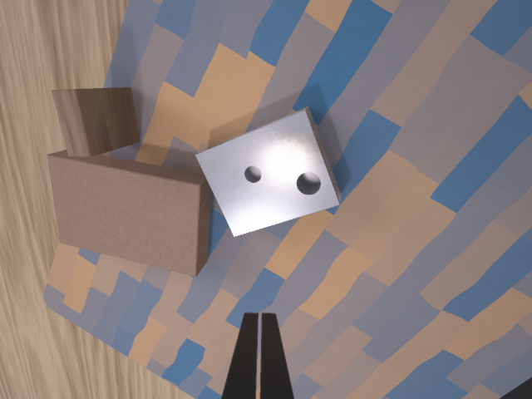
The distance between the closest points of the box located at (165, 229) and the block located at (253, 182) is 5 mm.
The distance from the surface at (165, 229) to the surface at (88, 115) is 98 mm.
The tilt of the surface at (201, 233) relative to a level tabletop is 89°.
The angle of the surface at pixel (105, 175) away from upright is 90°.
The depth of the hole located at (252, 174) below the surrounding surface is 11 mm.
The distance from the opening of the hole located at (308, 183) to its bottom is 20 mm.
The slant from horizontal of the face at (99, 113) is 90°.
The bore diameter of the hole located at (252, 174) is 12 mm.
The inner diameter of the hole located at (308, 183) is 17 mm.
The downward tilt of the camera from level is 66°.
